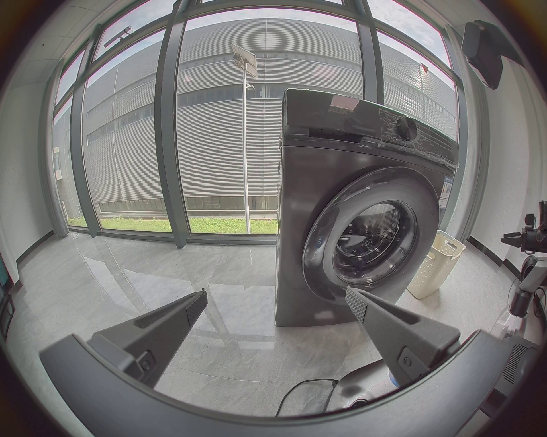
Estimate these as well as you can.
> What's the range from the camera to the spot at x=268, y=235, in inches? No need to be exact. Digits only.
49
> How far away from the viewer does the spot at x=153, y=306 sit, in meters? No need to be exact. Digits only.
0.59
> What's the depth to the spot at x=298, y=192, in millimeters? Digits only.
321
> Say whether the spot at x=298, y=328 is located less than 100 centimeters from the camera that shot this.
Yes
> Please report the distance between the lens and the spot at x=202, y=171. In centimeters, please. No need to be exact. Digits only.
102
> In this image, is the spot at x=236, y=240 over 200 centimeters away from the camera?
No
